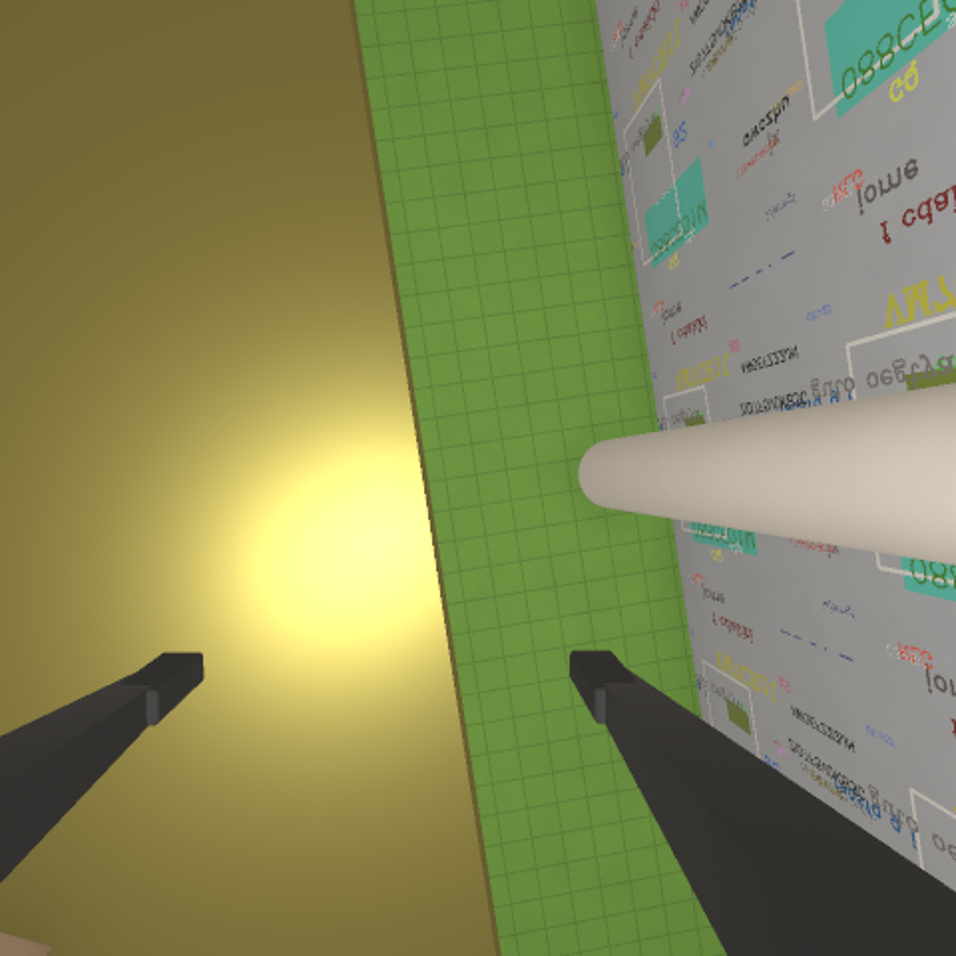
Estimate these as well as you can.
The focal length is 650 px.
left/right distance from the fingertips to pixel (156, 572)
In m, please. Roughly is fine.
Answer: left 0.08 metres
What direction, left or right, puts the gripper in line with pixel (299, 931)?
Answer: left
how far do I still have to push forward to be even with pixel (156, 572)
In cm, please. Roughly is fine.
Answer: 6 centimetres
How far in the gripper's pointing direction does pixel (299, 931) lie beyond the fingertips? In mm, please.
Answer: 57 millimetres
